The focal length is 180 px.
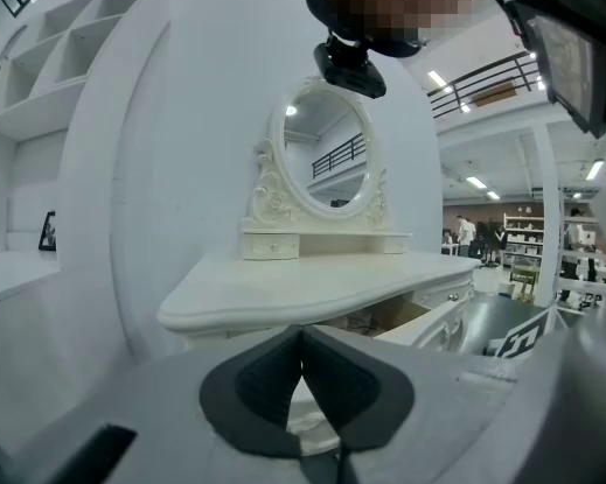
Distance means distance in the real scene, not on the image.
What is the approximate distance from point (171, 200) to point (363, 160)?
85.0 centimetres

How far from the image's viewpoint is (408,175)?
93.1 cm

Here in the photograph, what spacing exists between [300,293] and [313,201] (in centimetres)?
46.8

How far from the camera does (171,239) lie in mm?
516

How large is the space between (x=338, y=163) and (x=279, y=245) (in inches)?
19.44

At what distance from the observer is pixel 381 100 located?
82.4 centimetres

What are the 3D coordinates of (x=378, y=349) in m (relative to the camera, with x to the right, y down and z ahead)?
(0.036, 0.051, 0.072)

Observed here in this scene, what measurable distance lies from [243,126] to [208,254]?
0.485 meters

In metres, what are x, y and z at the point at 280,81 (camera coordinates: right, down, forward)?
(-0.095, -0.696, 0.599)

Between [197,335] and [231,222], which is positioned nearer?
[197,335]

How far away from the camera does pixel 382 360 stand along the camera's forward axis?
0.063 meters

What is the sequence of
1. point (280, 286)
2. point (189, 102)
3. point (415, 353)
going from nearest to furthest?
point (415, 353) → point (280, 286) → point (189, 102)

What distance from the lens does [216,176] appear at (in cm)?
55.8

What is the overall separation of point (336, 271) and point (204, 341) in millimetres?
306

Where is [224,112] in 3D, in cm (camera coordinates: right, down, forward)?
(-29.2, -48.6, 53.9)

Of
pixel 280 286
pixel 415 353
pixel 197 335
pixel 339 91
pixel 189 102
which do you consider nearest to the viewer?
pixel 415 353

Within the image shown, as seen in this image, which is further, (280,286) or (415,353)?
(280,286)

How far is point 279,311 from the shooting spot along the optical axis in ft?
0.696

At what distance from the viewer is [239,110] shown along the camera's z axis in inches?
21.98

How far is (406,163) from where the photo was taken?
0.924 m

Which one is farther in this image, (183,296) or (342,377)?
(183,296)

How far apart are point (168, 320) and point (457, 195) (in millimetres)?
7785

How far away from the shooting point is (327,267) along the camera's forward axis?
0.444 metres
